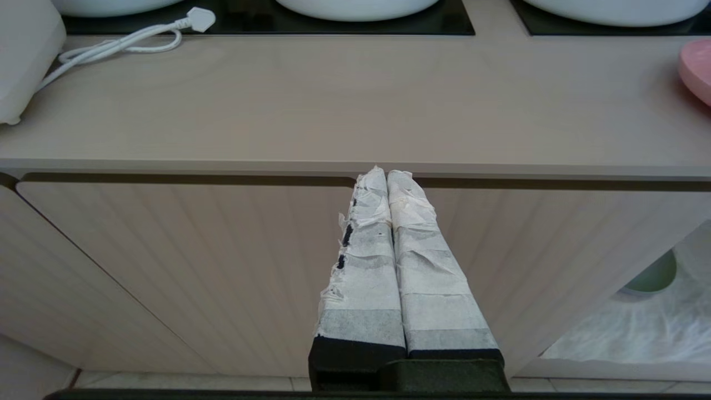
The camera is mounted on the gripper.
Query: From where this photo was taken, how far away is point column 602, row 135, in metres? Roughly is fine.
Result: The depth is 0.39 metres.
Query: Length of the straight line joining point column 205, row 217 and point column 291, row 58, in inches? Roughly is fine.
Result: Looks like 10 inches.
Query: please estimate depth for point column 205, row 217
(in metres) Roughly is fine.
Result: It's 0.44 metres away.
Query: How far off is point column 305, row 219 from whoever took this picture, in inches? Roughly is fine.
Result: The camera is 17 inches from point column 305, row 219.
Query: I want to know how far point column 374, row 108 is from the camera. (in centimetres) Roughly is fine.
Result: 42 centimetres from the camera.
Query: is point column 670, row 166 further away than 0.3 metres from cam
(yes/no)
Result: yes
